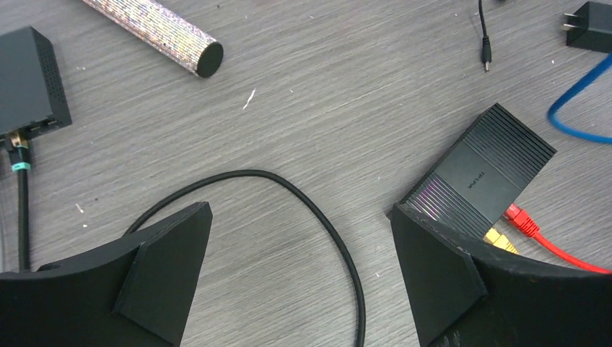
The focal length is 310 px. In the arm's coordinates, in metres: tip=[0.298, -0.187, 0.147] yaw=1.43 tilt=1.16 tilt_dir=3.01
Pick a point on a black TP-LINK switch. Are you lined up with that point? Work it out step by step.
Black TP-LINK switch: at (35, 112)
Going straight down, the gripper lands at: (303, 237)
Gap right in the picture: about -0.244 m
Gap up in the picture: about 0.108 m
Picture right, in the arm's axes = (cos(yaw), sin(yaw)) = (cos(1.43), sin(1.43)) = (0.140, 0.990)
Picture up, in the arm's axes = (-sin(yaw), cos(yaw)) = (-0.990, 0.140)
Move = gap right * picture right + gap up * picture up = -0.244 * (0.140, 0.990) + 0.108 * (-0.990, 0.140) = (-0.141, -0.226) m
New position = tip + move = (0.298, -0.187) + (-0.141, -0.226) = (0.157, -0.413) m
Distance to move = sqrt((-0.141)^2 + (-0.226)^2) = 0.266 m
Lined up (within 0.02 m)? 0.266 >= 0.02, so no
